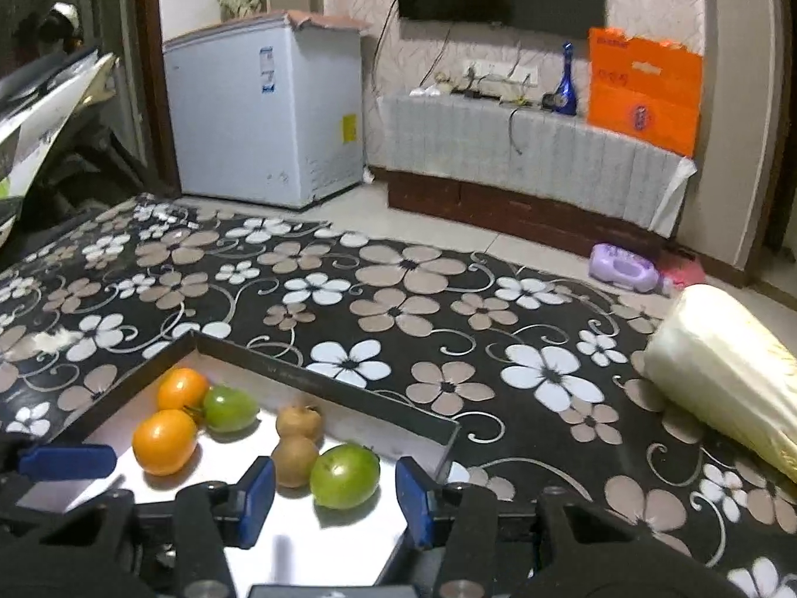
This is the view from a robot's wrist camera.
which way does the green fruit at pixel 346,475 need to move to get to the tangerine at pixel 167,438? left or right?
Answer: left
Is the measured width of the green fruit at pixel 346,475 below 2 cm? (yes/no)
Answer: No.
